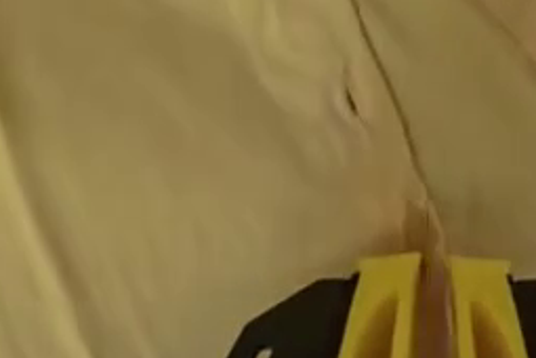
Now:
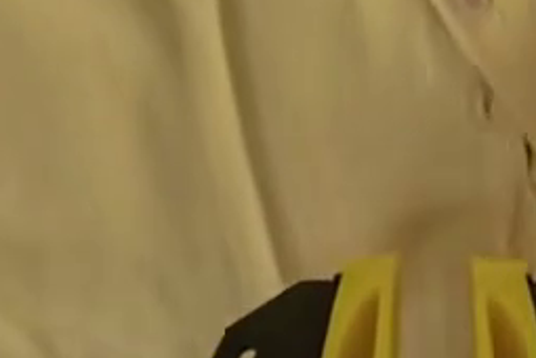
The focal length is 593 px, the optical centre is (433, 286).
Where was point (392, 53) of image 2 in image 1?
[207, 54]
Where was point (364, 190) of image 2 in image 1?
[196, 236]
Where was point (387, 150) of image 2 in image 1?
[220, 178]
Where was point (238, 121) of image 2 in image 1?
[4, 178]
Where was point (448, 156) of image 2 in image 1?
[306, 171]
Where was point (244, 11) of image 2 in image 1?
out of view
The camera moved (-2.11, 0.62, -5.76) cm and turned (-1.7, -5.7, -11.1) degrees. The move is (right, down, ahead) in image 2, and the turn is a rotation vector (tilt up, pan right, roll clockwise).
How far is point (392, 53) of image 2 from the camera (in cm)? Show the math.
Match in image 1: (207, 54)
Lens distortion: too large to triangulate
Depth ≈ 23.2 cm
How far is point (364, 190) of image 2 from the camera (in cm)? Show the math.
Match in image 1: (196, 236)
Lens distortion: too large to triangulate
Depth ≈ 22.9 cm
